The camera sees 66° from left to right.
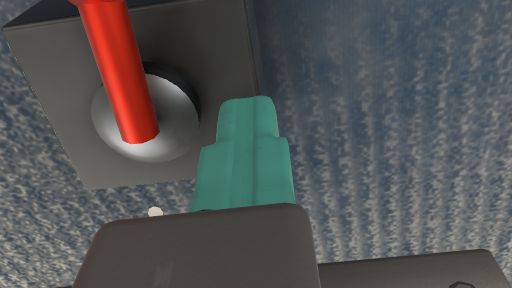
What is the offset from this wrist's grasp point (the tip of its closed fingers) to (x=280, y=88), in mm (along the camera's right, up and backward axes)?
(17, 28, -90)

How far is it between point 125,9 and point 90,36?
0.049 ft

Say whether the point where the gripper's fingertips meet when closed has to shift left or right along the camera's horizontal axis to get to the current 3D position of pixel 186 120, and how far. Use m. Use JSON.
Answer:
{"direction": "left", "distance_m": 0.028}

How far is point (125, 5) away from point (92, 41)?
0.017 metres

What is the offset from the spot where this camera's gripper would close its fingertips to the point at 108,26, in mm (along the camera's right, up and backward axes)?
(-47, 32, 27)

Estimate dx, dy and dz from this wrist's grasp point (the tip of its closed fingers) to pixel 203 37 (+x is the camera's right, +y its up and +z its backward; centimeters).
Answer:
(-2.0, 3.7, -0.4)

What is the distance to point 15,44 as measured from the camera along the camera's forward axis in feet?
0.536

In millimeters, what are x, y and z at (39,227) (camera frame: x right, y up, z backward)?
(-175, -68, -322)

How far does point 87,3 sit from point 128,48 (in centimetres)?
1.9

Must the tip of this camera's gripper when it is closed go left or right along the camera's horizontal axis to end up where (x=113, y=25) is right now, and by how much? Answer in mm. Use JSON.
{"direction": "left", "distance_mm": 45}

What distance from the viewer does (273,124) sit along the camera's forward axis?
134 mm

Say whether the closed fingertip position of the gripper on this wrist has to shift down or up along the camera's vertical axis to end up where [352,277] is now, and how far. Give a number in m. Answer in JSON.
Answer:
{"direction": "down", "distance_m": 0.030}

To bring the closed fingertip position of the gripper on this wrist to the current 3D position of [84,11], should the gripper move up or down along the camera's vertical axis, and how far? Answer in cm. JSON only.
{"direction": "up", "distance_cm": 3.6}

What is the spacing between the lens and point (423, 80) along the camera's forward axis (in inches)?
9.65

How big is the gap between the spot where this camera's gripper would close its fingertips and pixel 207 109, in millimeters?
32

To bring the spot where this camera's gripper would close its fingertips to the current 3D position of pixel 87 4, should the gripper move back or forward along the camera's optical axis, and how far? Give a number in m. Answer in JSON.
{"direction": "back", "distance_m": 0.031}

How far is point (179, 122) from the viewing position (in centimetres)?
16.7

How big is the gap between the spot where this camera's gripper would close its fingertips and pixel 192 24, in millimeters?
47

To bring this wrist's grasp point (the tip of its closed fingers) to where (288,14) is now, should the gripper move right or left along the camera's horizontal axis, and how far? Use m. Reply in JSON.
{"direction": "right", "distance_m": 0.020}

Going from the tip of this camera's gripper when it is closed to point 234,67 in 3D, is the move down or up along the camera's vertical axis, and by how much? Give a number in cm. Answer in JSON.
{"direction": "up", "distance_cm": 2.6}
